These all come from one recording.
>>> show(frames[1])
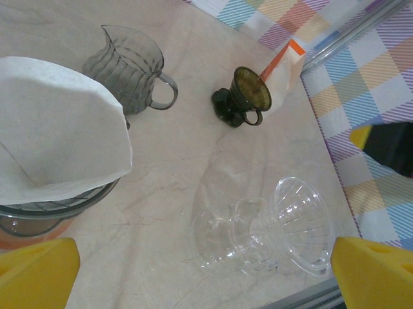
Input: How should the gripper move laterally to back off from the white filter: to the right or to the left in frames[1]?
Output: right
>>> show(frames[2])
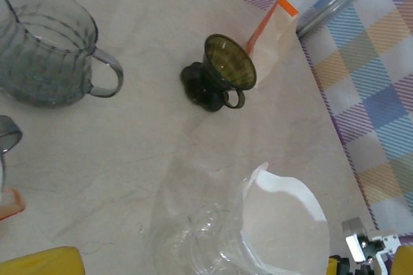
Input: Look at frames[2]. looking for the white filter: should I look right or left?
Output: right
